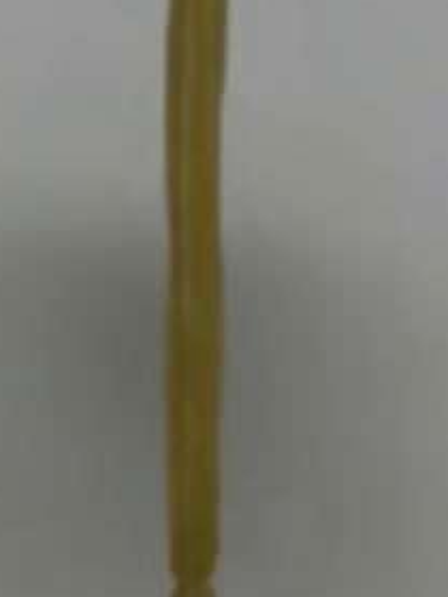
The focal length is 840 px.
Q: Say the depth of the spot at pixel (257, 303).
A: 10.6 inches
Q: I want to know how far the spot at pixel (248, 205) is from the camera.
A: 10.8 inches
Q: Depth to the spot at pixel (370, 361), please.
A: 10.8 inches
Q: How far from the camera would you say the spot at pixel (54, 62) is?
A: 10.6 inches
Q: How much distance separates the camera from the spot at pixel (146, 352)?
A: 10.1 inches
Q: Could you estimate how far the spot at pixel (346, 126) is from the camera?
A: 11.4 inches
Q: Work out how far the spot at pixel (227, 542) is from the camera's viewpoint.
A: 9.8 inches
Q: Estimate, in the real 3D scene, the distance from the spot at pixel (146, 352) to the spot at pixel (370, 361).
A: 2.9 inches
